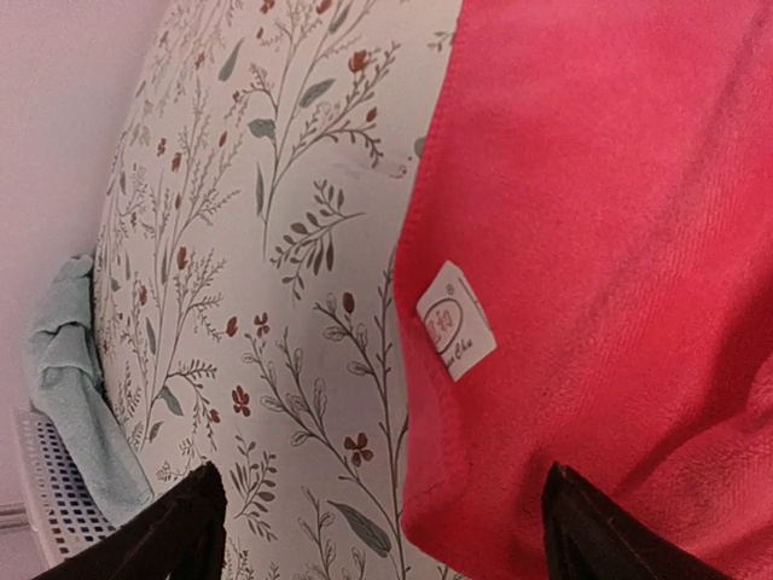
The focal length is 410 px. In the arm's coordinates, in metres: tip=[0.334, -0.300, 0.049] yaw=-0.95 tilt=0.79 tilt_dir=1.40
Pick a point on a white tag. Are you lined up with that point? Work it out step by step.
White tag: pixel (449, 308)
Going straight down, the gripper lands at: (421, 471)
Offset right in the image ≈ -0.001 m
Offset up in the image ≈ 0.046 m
Image right, in the arm's axes = (cos(yaw), sin(yaw)) = (cos(-0.95), sin(-0.95)) = (0.582, -0.813)
Image up, in the arm's axes = (-sin(yaw), cos(yaw)) = (0.813, 0.582)
Move = offset right × image right + offset up × image up = -0.001 × (0.582, -0.813) + 0.046 × (0.813, 0.582) = (0.037, 0.028) m
New position = tip + move = (0.334, -0.300) + (0.037, 0.028) = (0.371, -0.272) m
Length of the move = √(0.037² + 0.028²) = 0.046 m
Lined up (within 0.02 m)? 0.046 ≥ 0.02, so no
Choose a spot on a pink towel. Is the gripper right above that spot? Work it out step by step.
Pink towel: pixel (594, 187)
Going straight down, the gripper lands at: (421, 471)
Offset right in the image ≈ 0.046 m
Offset up in the image ≈ 0.079 m
Image right, in the arm's axes = (cos(yaw), sin(yaw)) = (cos(-0.95), sin(-0.95)) = (0.582, -0.813)
Image up, in the arm's axes = (-sin(yaw), cos(yaw)) = (0.813, 0.582)
Move = offset right × image right + offset up × image up = 0.046 × (0.582, -0.813) + 0.079 × (0.813, 0.582) = (0.091, 0.009) m
New position = tip + move = (0.334, -0.300) + (0.091, 0.009) = (0.425, -0.291) m
Length of the move = √(0.091² + 0.009²) = 0.091 m
Lined up (within 0.02 m)? 0.091 ≥ 0.02, so no
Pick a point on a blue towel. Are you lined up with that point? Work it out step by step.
Blue towel: pixel (63, 363)
Going straight down, the gripper lands at: (421, 471)
Offset right in the image ≈ -0.368 m
Offset up in the image ≈ -0.002 m
Image right, in the arm's axes = (cos(yaw), sin(yaw)) = (cos(-0.95), sin(-0.95)) = (0.582, -0.813)
Image up, in the arm's axes = (-sin(yaw), cos(yaw)) = (0.813, 0.582)
Move = offset right × image right + offset up × image up = -0.368 × (0.582, -0.813) + (-0.002) × (0.813, 0.582) = (-0.216, 0.298) m
New position = tip + move = (0.334, -0.300) + (-0.216, 0.298) = (0.118, -0.002) m
Length of the move = √((-0.216)² + 0.298²) = 0.368 m
Lined up (within 0.02 m)? 0.368 ≥ 0.02, so no
